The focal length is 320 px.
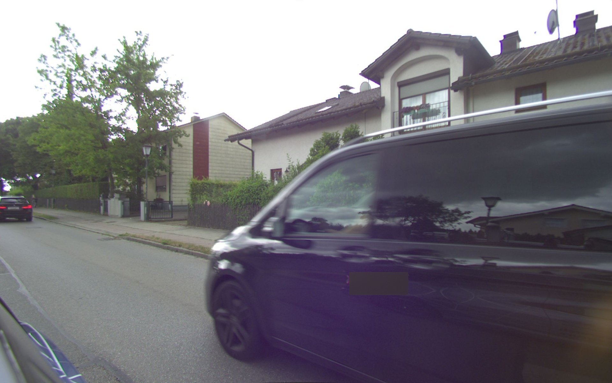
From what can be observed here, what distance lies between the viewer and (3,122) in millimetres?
47252

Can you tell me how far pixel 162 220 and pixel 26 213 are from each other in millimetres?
7301

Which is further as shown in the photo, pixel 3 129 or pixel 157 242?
pixel 3 129

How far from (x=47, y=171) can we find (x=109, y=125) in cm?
2197

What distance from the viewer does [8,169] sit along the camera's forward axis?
130ft

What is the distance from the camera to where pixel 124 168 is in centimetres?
2535

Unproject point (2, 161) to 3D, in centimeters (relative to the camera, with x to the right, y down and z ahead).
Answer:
(-3759, -352, 3997)

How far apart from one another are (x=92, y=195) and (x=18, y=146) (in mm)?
23212

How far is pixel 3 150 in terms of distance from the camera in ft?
130

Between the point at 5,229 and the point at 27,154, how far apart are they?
3211 cm

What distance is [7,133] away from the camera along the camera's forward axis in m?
46.0

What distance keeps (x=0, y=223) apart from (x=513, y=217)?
78.1ft

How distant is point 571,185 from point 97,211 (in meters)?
27.3

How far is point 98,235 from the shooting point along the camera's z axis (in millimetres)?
12239

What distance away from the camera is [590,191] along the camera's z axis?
1.33 m

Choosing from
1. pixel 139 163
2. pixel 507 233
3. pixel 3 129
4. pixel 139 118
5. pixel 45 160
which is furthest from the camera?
pixel 3 129

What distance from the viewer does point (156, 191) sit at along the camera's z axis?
91.4 feet

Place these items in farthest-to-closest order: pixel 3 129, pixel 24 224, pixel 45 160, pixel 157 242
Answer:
pixel 3 129, pixel 45 160, pixel 24 224, pixel 157 242

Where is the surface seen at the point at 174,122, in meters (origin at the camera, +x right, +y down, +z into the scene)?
(-9.01, -4.71, 22.69)

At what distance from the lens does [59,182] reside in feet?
123

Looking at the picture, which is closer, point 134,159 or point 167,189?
point 134,159

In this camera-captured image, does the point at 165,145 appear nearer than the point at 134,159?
No

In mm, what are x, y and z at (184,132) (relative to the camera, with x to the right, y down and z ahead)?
(-8545, -4124, 23184)
